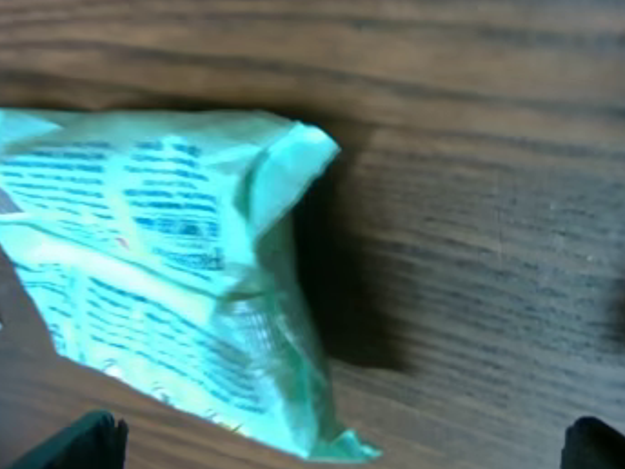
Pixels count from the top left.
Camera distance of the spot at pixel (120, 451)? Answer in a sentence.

The range from the camera to the spot at pixel (120, 451) is 9.6 centimetres.

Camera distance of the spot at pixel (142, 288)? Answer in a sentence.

The range from the camera to the spot at pixel (142, 288) is 13.0 centimetres.

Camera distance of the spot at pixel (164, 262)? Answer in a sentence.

The range from the camera to the spot at pixel (164, 262) is 11.6 centimetres.

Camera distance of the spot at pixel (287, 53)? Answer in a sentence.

The range from the camera to the spot at pixel (287, 53) is 10.7 centimetres.

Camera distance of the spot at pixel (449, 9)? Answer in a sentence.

The range from the camera to the spot at pixel (449, 9) is 8.6 centimetres.

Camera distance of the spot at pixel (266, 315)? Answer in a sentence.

The range from the camera to the spot at pixel (266, 315) is 10.6 centimetres.

